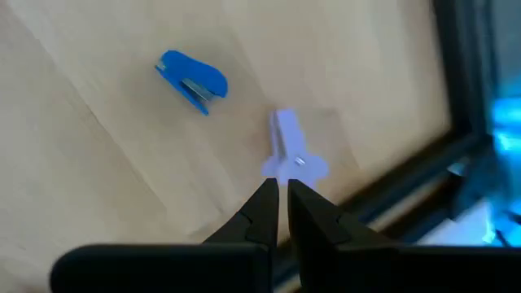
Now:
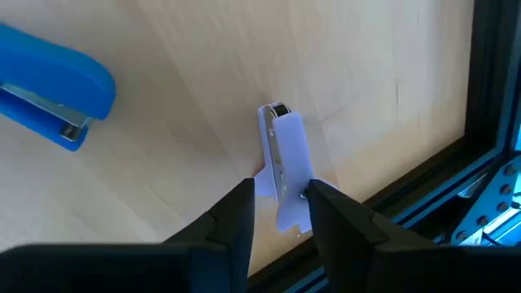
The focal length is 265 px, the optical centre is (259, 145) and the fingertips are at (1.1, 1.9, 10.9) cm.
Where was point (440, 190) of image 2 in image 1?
[437, 167]
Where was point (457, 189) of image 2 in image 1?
[451, 168]
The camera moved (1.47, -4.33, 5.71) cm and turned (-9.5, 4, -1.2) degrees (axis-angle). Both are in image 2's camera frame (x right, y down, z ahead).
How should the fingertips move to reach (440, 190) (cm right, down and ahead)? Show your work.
Match in image 1: (437, 167)
Lens distortion: small
With the camera's turn undone = (437, 167) rotated by (9.5, -4, 1.2) degrees = (411, 126)
Parallax in y = 126 − 190 = -64 px
Pixels from centre = 126 − 145 = -19 px
Depth = (focal length × move down − pixels from centre × move ahead) ÷ parallax = (265 × (-4.33) − (-19) × 5.71) ÷ (-64) = (-1147.45 − (-108.49)) ÷ (-64) = -1038.96 ÷ (-64) = 16.2 cm
Right of the camera = (x − centre x) × depth ÷ focal length = (440 − 259) × 16.2 ÷ 265 = 11.1 cm
Down from the camera = (y − centre y) × depth ÷ focal length = (190 − 145) × 16.2 ÷ 265 = 2.8 cm
Offset = (right, down, depth) − fingertips = (11.1, 2.8, 16.2) − (1.1, 1.9, 10.9) = (10.0, 0.9, 5.3) cm
If I closed now, would that point be between the fingertips? no
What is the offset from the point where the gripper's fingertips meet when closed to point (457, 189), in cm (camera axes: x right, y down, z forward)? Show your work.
Match in image 1: (451, 168)
Lens distortion: small
With the camera's turn undone = (451, 168) rotated by (9.5, -4, 1.2) degrees = (424, 128)
Parallax in y = 128 − 189 = -61 px
Pixels from centre = 128 − 145 = -17 px
Depth = (focal length × move down − pixels from centre × move ahead) ÷ parallax = (265 × (-4.33) − (-17) × 5.71) ÷ (-61) = (-1147.45 − (-97.07)) ÷ (-61) = -1050.38 ÷ (-61) = 17.2 cm
Right of the camera ≈ 13.0 cm
Down from the camera ≈ 2.9 cm
Offset = (right, down, depth) − fingertips = (13.0, 2.9, 17.2) − (1.1, 1.9, 10.9) = (11.9, 1.0, 6.3) cm
If I closed now, would that point be between the fingertips? no
